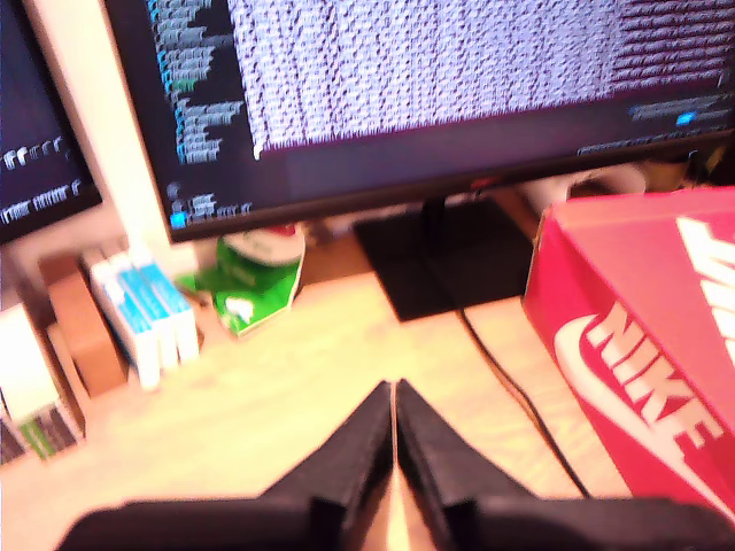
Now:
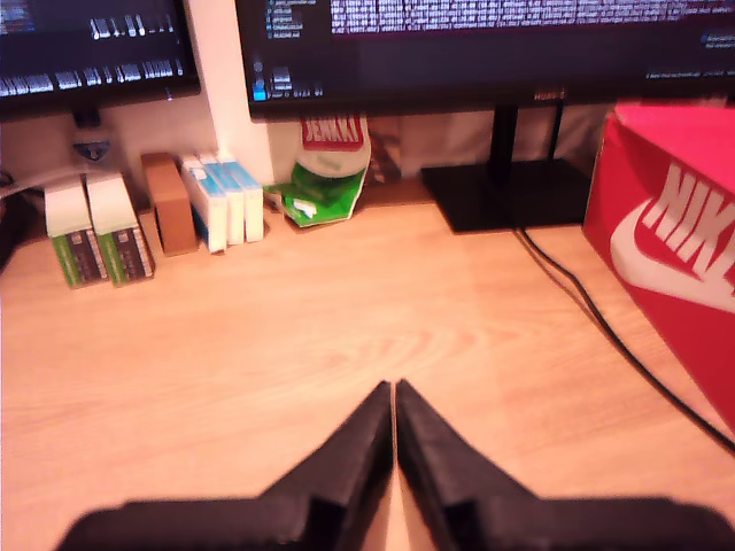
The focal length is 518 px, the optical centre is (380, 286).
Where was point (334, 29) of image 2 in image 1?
[252, 146]
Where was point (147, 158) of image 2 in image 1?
[48, 271]
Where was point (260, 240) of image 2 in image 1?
[196, 359]
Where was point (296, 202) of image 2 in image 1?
[229, 303]
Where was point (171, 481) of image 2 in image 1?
out of view
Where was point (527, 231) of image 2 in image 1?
[470, 313]
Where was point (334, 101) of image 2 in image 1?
[263, 215]
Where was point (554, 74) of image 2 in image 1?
[487, 161]
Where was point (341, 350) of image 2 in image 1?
hidden
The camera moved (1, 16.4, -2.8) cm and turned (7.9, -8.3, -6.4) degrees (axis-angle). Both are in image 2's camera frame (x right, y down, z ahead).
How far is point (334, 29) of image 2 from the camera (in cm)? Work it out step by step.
Same point in image 1: (252, 146)
Lens distortion: small
Corrected for the turn = (252, 146) rotated by (-7.9, 8.3, 6.4) degrees = (343, 214)
Shift in y = 214 - 29 = 185 px
Pixels from centre = 214 - 286 = -72 px
Depth = (focal length × move down - pixels from centre × move ahead) / shift = (518 × 16.4 - (-72) × (-2.8)) / 185 = (8495.2 - 201.6) / 185 = 8293.6 / 185 = 44.8 cm
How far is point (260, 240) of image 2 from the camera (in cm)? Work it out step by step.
Same point in image 1: (196, 359)
Lens distortion: small
Corrected for the turn = (196, 359) rotated by (-7.9, 8.3, 6.4) degrees = (263, 412)
Shift in y = 412 - 240 = 172 px
Pixels from centre = 412 - 286 = 126 px
Depth = (focal length × move down - pixels from centre × move ahead) / shift = (518 × 16.4 - 126 × (-2.8)) / 172 = (8495.2 - (-352.8)) / 172 = 8848 / 172 = 51.4 cm
